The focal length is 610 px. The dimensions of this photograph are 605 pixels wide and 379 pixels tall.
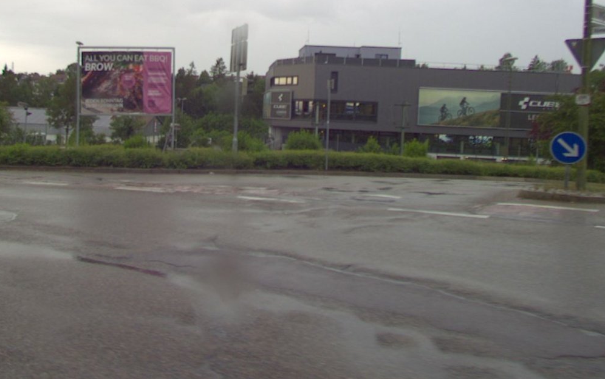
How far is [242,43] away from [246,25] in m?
0.57

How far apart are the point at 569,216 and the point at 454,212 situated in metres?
1.61

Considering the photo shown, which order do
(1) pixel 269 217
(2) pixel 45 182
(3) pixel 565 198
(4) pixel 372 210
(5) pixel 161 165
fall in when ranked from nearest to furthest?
(1) pixel 269 217 → (4) pixel 372 210 → (3) pixel 565 198 → (2) pixel 45 182 → (5) pixel 161 165

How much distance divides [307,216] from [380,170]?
13.3 meters

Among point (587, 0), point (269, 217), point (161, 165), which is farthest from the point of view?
point (161, 165)

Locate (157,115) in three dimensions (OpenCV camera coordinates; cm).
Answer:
(-472, -233, 1935)

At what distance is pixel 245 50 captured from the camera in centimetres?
1886

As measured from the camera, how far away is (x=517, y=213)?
1035cm

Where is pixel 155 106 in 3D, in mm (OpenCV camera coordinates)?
(-4813, -2616, 19287)

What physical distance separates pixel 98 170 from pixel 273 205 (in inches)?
358

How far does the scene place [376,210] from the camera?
34.5 ft

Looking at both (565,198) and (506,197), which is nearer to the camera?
(565,198)

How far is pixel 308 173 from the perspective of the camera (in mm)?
20330

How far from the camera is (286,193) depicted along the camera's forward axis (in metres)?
12.7

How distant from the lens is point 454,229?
348 inches

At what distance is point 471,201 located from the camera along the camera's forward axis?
12.1 meters

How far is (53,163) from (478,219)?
13347 millimetres

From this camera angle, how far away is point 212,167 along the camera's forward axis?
18829 mm

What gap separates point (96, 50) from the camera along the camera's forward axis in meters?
18.7

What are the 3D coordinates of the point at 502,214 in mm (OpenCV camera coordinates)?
(3040, 340, 10295)

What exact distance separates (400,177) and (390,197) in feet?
32.0

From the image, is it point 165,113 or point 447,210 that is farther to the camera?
point 165,113

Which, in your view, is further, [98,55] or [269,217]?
[98,55]
